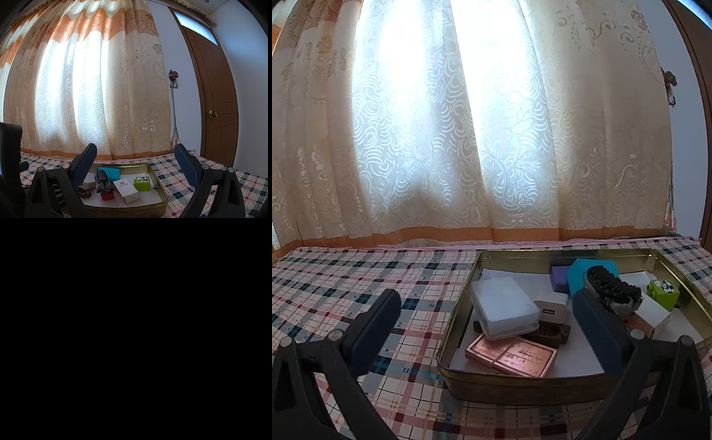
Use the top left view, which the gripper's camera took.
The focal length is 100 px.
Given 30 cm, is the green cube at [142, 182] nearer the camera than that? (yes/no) yes
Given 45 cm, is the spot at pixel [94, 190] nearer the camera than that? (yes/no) yes
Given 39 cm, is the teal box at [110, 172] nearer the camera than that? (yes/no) yes
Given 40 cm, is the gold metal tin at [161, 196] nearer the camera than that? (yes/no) yes
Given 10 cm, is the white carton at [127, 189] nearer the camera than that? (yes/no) no
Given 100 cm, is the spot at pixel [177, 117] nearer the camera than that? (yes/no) yes
